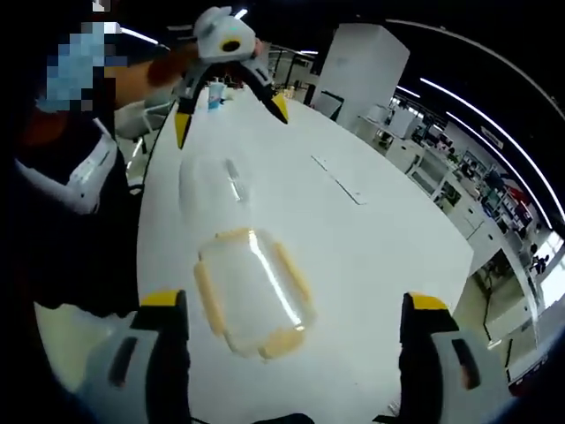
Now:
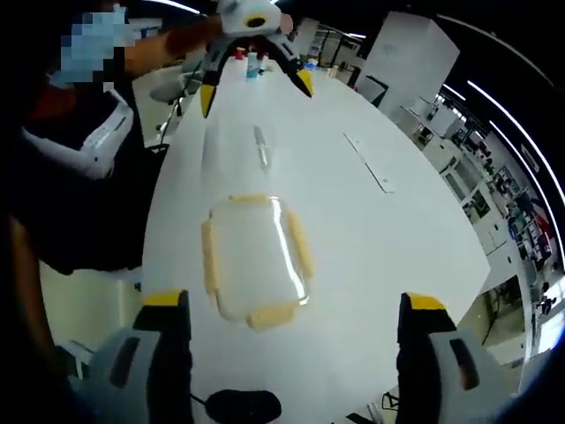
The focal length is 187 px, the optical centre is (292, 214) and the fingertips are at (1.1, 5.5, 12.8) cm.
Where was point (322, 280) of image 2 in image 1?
[321, 301]
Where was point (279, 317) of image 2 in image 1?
[288, 343]
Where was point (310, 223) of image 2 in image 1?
[297, 250]
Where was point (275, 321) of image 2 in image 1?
[286, 348]
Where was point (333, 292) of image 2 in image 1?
[333, 310]
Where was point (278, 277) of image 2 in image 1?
[278, 307]
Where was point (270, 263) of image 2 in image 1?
[268, 295]
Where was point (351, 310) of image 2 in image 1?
[354, 322]
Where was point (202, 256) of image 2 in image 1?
[201, 297]
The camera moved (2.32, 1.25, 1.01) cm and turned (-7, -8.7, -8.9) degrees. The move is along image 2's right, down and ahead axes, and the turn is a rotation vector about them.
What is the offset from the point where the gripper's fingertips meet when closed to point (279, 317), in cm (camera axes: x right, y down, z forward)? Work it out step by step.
In image 1: (288, 343)
Lens distortion: too large to triangulate
Depth ≈ 24.0 cm
Right of the camera ≈ -1.9 cm
Down from the camera ≈ 14.8 cm
Offset = (right, down, depth) - fingertips = (-1.9, 14.8, 24.0) - (1.1, 5.5, 12.8) = (-3.0, 9.3, 11.2) cm
Between the fingers? no
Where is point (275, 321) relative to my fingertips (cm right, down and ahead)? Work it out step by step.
In image 1: (286, 348)
Lens distortion: too large to triangulate
Depth ≈ 23.5 cm
Right of the camera ≈ -2.4 cm
Down from the camera ≈ 15.3 cm
Offset = (right, down, depth) - fingertips = (-2.4, 15.3, 23.5) - (1.1, 5.5, 12.8) = (-3.5, 9.8, 10.7) cm
Between the fingers? no
